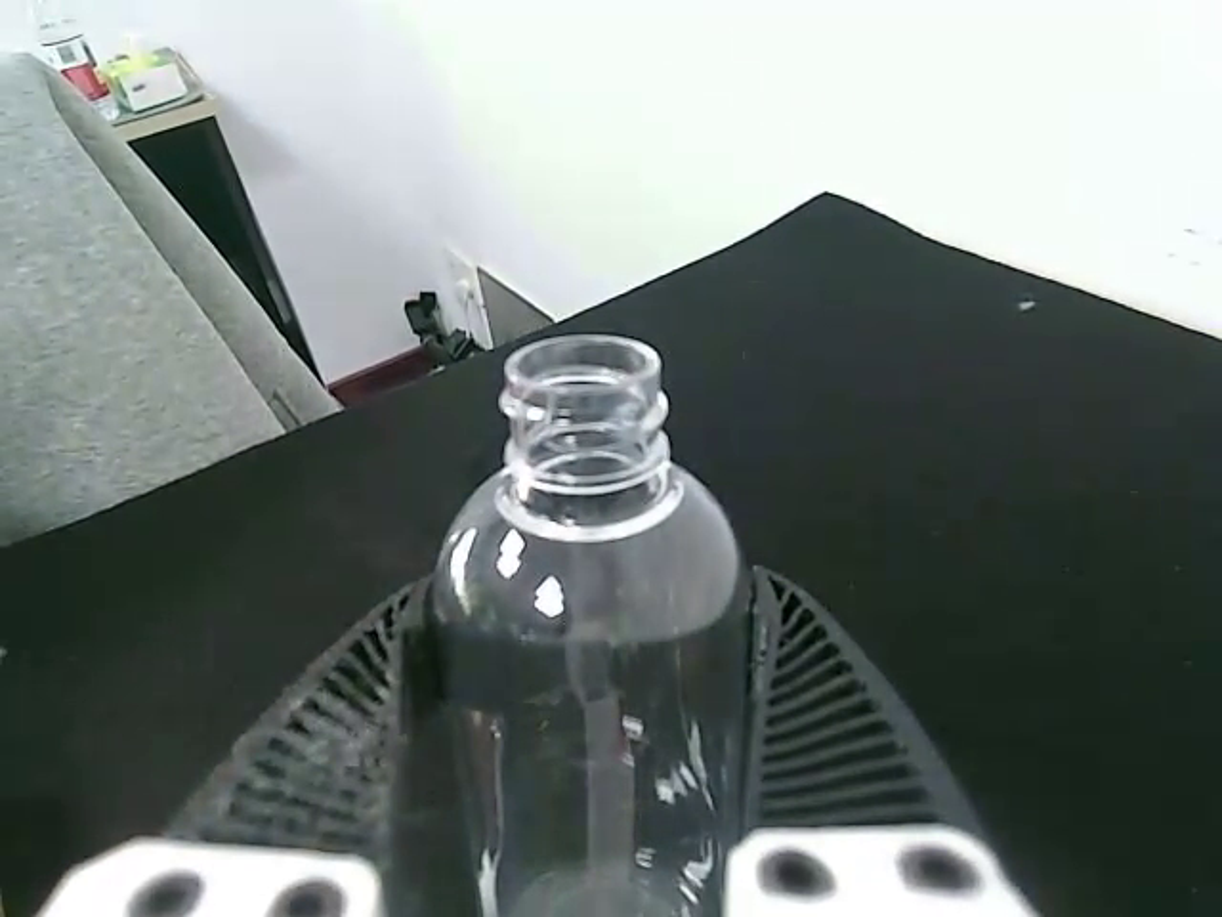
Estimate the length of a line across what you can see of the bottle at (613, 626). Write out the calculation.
Physical size ≈ 4.4 cm
Endpoints: (436, 626), (747, 626)
Size in the image = 747 − 436 = 311 px
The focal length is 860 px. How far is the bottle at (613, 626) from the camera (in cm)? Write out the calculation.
Depth = focal length × physical size ÷ size in the image = 860 × 4.4 ÷ 311 = 12.2 cm
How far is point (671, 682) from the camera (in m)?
0.116
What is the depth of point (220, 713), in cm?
33.1
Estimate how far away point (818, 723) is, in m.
0.101
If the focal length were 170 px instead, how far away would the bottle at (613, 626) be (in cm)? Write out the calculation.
Depth = focal length × physical size ÷ size in the image = 170 × 4.4 ÷ 311 = 2.4 cm
